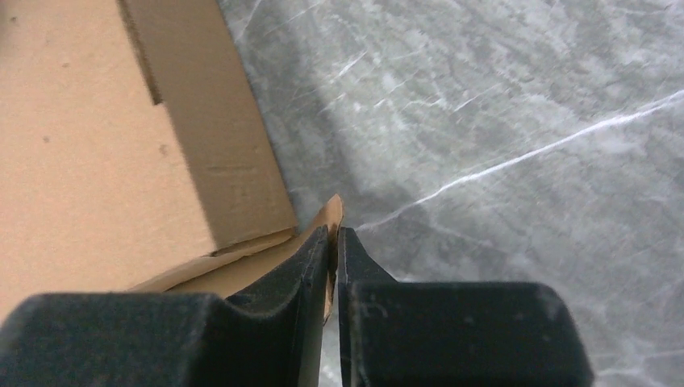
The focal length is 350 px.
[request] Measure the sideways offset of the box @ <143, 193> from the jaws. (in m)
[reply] 0.07 metres left.
